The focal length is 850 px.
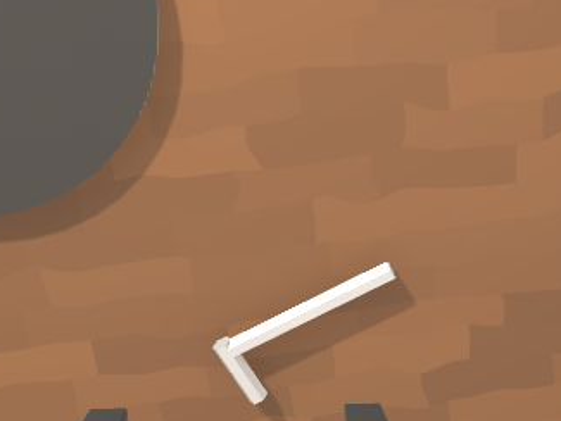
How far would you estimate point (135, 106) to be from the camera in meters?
0.21

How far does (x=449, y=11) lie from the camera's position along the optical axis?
20.5 cm

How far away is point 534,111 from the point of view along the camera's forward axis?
0.21 meters

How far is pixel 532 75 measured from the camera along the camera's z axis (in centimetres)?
21.1

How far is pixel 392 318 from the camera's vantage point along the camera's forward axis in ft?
0.78

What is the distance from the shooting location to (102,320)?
23.8 cm

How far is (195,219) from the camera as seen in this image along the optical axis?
0.743ft

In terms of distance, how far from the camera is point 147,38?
0.667ft
